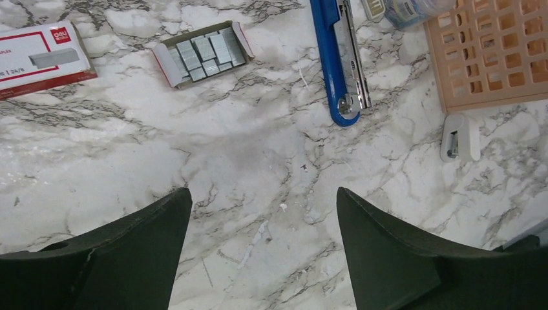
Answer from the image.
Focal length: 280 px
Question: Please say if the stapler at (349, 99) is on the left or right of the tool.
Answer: Horizontally, the stapler at (349, 99) is offset from the gripper to the right.

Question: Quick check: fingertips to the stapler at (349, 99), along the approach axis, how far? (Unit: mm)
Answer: Projected onto the approach axis, the distance from the fingertips to the stapler at (349, 99) comes to 157 mm.

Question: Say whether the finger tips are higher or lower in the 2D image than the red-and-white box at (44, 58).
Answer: In the 2D image, the finger tips appear lower than the red-and-white box at (44, 58).

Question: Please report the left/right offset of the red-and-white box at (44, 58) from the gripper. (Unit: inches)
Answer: The lateral shift required before the jaws line up with the red-and-white box at (44, 58) is 6.1 in to the left.

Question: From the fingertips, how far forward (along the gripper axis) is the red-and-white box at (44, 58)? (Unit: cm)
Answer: In the gripper's forward direction, the gap from the tips to the red-and-white box at (44, 58) measures 9.9 cm.

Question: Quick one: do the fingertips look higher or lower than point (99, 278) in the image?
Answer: The fingertips are higher in the image.

